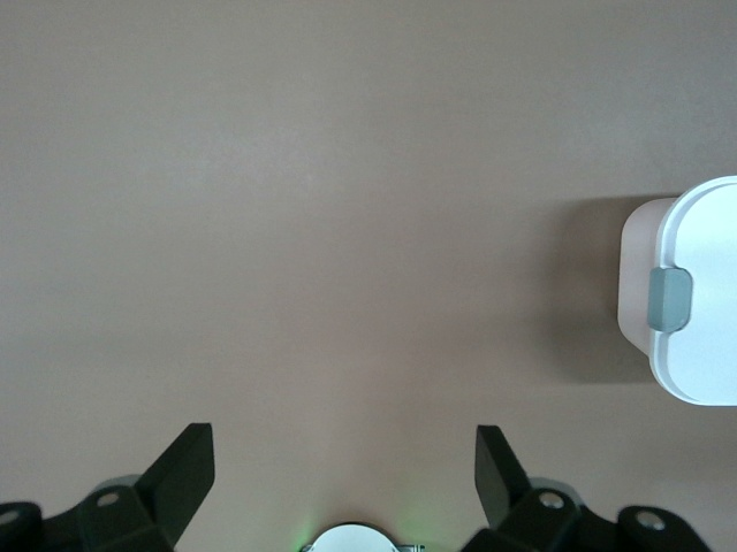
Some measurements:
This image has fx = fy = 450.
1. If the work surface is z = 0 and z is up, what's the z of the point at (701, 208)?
154 mm.
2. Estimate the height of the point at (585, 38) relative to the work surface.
0 mm.
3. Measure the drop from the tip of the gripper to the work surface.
455 mm.
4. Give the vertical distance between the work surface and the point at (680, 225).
154 mm.
